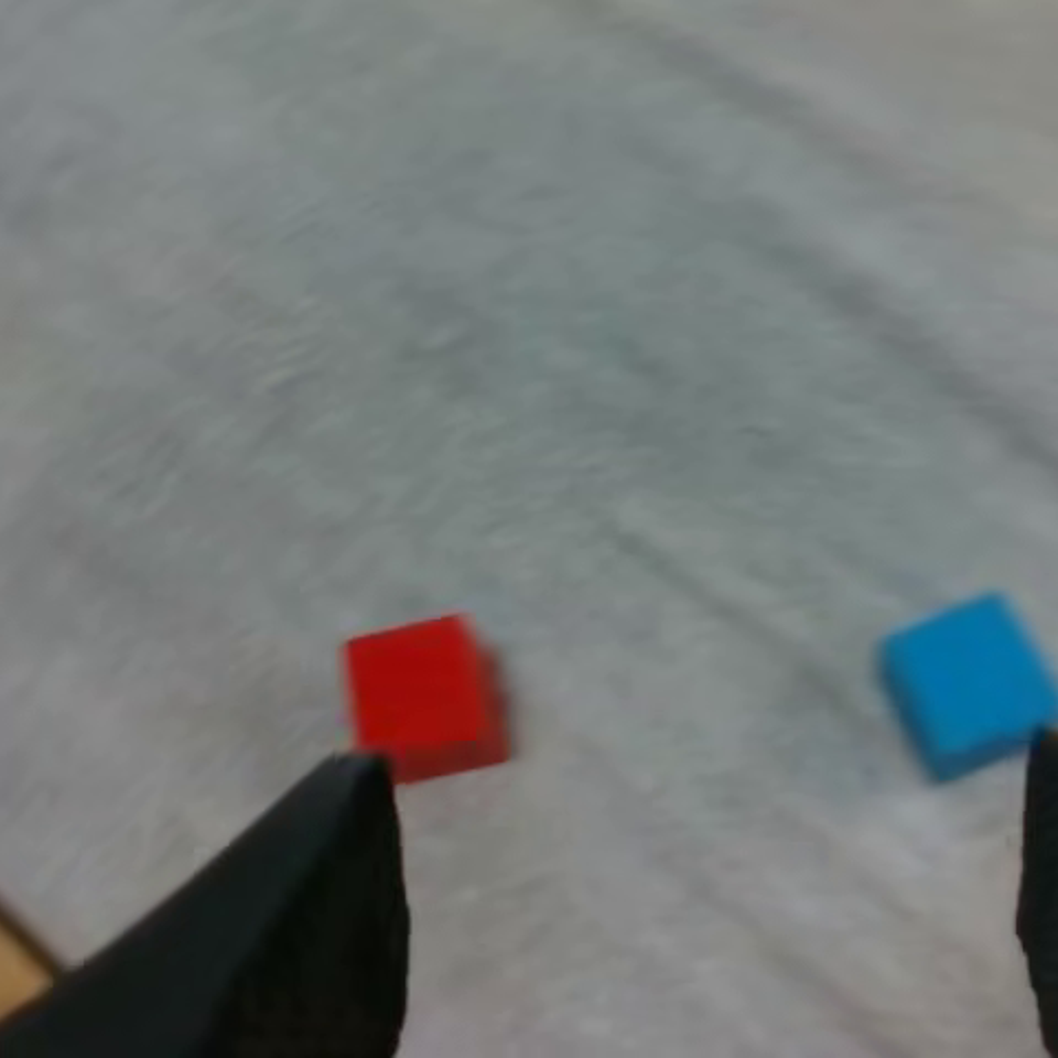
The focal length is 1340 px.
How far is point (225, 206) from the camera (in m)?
0.520
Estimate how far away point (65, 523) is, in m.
0.473
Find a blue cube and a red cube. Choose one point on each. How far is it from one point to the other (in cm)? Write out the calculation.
Blue cube: pixel (973, 684), depth ~ 38.5 cm
Red cube: pixel (424, 693), depth ~ 39.8 cm
Offset in the image plane ~ 15.9 cm
Depth offset = 39.8 - 38.5 = 1.3 cm
Straight-line distance = sqrt(offset in the image plane**2 + depth offset**2) = sqrt(15.9**2 + 1.3**2) = 16.0 cm
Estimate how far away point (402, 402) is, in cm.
48.1
